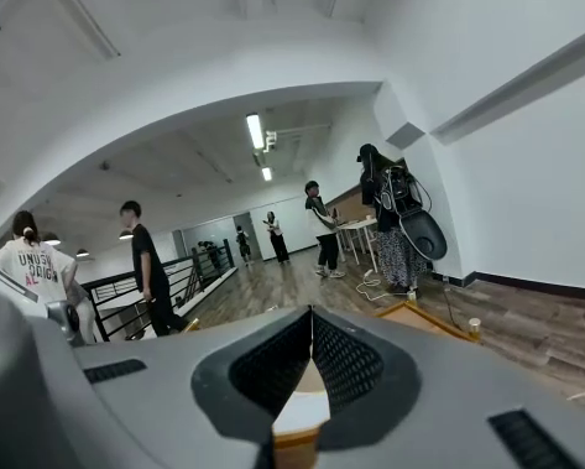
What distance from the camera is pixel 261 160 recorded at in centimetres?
428.0

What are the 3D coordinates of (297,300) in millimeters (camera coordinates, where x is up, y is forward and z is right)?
(-921, 2581, 60)

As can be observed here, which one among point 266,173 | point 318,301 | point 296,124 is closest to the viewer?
point 318,301

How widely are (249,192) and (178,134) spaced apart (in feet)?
9.54

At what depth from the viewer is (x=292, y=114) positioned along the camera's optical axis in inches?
126.79

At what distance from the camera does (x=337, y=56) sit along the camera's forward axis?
1.28 metres

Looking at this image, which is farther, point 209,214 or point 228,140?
point 209,214

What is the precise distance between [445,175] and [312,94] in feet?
4.66

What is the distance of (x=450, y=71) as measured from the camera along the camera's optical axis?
784 mm

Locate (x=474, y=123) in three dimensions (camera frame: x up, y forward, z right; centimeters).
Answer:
(83.8, 89.6, 138.6)

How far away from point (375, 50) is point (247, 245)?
5.44m

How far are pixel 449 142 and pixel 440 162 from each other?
217mm

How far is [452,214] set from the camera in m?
1.28

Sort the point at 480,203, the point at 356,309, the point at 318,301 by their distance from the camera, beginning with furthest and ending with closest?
the point at 318,301, the point at 356,309, the point at 480,203

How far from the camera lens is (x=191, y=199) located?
5555mm

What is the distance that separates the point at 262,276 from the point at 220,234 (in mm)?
2164

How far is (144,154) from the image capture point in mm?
3202

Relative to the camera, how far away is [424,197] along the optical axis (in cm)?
155.7

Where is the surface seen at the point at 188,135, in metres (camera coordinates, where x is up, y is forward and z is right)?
(1.846, 3.113, -2.041)

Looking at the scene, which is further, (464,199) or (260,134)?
(260,134)

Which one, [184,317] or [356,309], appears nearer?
[356,309]

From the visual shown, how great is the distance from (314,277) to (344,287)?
0.91m

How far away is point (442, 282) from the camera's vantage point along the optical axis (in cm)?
156.8
